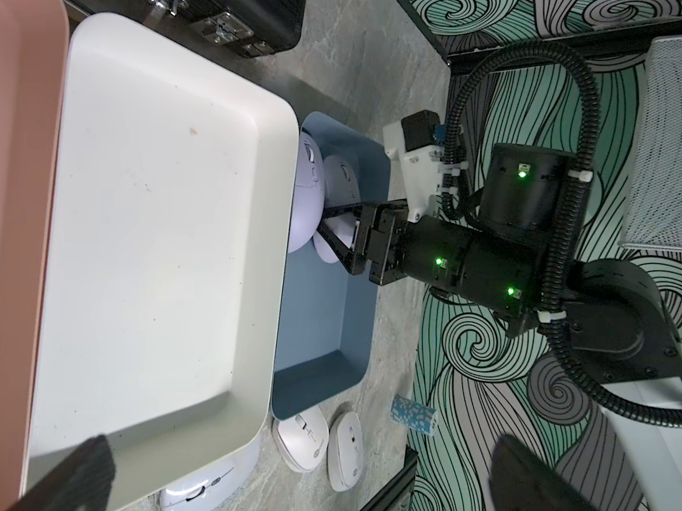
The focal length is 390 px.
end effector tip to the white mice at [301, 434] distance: 35.7 cm
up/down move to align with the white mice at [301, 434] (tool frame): down: 28.4 cm
